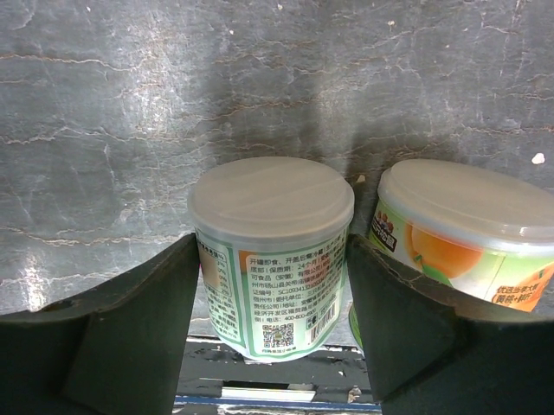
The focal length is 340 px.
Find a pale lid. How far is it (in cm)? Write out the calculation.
Location: (260, 199)
Opposite edges: (189, 200), (353, 200)
Size in pixels = 353 - 189 = 164 px
Physical size: about 6.4 cm
Depth = focal length * physical size / size in pixels = 340 * 6.4 / 164 = 13.3 cm
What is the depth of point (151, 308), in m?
0.092
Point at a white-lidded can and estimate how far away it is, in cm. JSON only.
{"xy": [272, 216], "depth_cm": 11.9}
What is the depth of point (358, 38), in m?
0.149
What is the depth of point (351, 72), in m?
0.155
